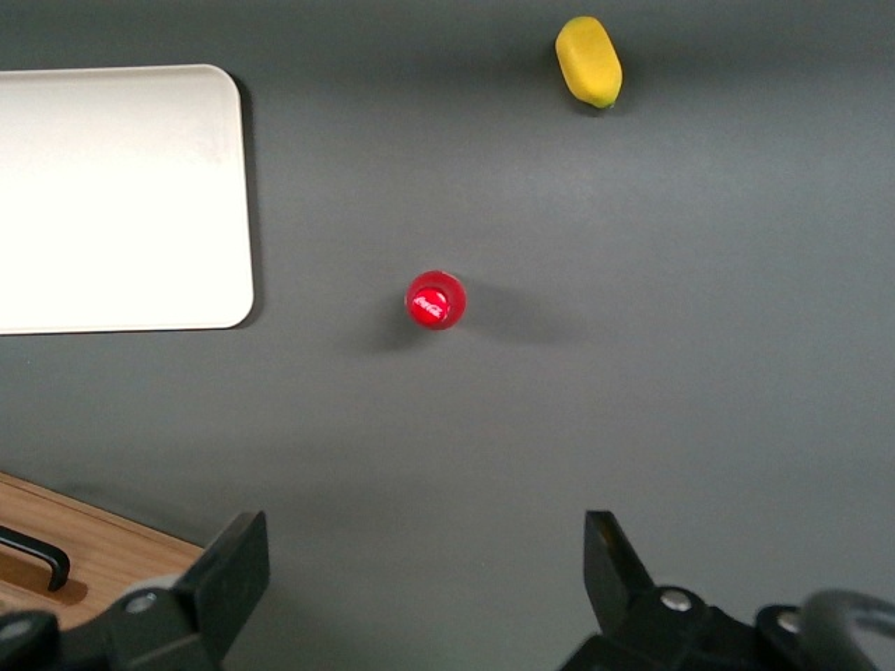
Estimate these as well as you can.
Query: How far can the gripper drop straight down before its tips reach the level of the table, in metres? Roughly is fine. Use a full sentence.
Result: To bring its tips level with the table, the hand must descend 0.42 m.
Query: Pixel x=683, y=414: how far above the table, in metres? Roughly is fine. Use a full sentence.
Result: Relative to the table, the height of pixel x=683, y=414 is 0.00 m.
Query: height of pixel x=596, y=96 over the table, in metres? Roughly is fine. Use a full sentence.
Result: Measured up from the table, pixel x=596, y=96 is at 0.04 m.
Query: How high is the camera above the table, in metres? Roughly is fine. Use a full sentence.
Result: The camera is 0.57 m above the table.
